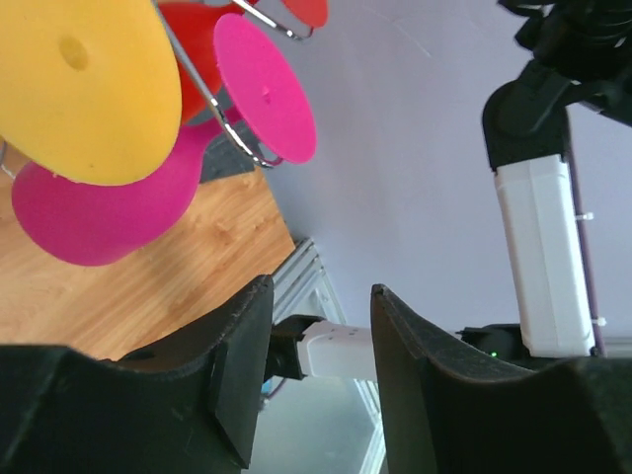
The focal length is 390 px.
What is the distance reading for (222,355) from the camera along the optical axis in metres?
0.081

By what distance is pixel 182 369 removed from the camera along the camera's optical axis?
0.061m

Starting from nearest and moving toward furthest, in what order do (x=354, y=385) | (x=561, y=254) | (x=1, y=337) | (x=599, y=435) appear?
1. (x=599, y=435)
2. (x=561, y=254)
3. (x=1, y=337)
4. (x=354, y=385)

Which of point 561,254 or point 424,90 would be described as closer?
point 561,254

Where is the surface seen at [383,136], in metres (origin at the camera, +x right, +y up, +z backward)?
(0.105, 0.177, -0.657)

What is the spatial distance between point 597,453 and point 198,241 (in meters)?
0.575

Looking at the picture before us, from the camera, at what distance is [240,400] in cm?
10.0

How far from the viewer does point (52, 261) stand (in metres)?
0.398

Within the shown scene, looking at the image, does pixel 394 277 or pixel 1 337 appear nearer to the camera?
pixel 1 337

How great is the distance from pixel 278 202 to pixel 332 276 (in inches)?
7.87

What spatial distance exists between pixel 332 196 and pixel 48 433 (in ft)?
2.394

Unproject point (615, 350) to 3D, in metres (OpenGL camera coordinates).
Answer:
(0.500, -0.186, -0.648)

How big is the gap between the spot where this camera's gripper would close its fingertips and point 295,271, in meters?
0.618

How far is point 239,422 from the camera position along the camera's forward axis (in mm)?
99

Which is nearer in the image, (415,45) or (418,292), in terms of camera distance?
(415,45)

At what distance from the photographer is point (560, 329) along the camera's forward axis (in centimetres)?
34.3

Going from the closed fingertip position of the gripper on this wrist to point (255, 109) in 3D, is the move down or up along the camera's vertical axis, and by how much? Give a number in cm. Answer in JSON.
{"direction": "up", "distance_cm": 7.7}

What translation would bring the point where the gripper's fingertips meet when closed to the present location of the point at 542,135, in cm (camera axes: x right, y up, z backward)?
(17.5, 10.1, -15.1)

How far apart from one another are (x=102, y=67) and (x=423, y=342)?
4.74 inches

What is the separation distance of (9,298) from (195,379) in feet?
1.334

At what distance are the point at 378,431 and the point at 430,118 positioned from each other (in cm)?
74.2

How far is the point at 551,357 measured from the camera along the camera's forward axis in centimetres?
35.4

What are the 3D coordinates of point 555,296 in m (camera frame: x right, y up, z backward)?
(0.206, -0.050, -0.337)

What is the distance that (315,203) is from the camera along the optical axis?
781mm

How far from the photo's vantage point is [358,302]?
2.818 feet

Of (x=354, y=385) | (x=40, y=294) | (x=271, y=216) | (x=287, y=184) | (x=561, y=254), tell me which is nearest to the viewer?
(x=561, y=254)

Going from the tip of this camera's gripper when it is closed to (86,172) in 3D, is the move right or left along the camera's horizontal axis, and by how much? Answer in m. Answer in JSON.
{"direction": "left", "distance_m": 0.063}
